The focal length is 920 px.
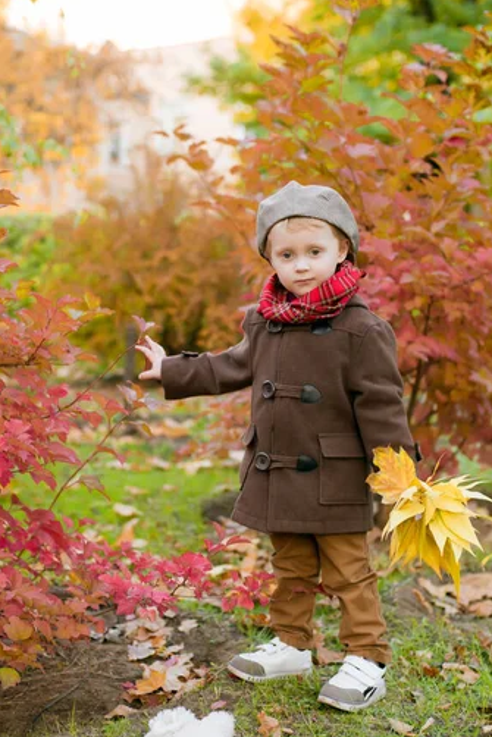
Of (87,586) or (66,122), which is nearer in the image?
(87,586)

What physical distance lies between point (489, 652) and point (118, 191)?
762 centimetres

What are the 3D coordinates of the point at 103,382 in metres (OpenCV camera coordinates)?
(-1.33, 0.13, 8.57)

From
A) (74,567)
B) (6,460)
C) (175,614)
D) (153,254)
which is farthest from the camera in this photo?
(153,254)

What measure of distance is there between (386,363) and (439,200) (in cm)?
123

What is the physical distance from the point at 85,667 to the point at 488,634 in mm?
1373

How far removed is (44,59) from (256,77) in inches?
170

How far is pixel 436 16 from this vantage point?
35.8 ft

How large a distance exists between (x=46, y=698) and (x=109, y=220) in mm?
6678

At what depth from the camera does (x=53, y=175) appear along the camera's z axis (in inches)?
731

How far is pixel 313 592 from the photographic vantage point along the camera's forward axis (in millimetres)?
2744

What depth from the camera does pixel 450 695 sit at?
8.72ft

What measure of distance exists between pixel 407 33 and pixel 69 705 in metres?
9.80

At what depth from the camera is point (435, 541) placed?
7.47ft

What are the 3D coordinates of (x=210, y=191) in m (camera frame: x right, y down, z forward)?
(-0.15, -0.76, 3.97)

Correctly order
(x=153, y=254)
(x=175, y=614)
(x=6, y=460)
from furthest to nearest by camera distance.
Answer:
(x=153, y=254)
(x=175, y=614)
(x=6, y=460)

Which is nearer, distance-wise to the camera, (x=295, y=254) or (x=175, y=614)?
(x=295, y=254)

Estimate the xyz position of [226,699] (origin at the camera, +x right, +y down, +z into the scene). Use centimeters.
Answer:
(-5, 94, 257)

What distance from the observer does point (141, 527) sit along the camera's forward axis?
442 cm

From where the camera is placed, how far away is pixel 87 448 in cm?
605

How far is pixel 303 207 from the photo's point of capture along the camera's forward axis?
98.5 inches

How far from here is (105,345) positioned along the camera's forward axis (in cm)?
836

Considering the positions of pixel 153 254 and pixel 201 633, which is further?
pixel 153 254
